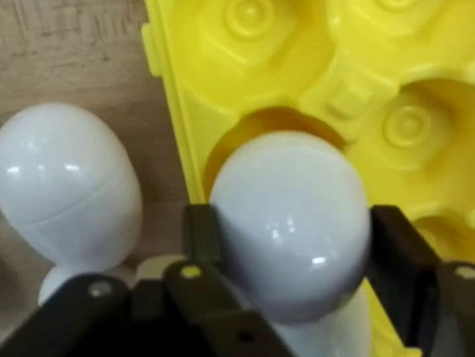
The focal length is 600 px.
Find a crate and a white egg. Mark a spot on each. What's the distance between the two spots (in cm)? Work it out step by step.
Crate: pixel (345, 32), depth ≈ 17.2 cm
White egg: pixel (291, 193), depth ≈ 15.4 cm
Offset in the image plane ≈ 4.9 cm
Depth offset = 17.2 - 15.4 = 1.8 cm
Distance = sqrt(offset in the image plane^2 + depth offset^2) = sqrt(4.9^2 + 1.8^2) = 5.2 cm
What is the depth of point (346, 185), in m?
0.159
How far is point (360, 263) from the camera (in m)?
0.154
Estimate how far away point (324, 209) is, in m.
0.153
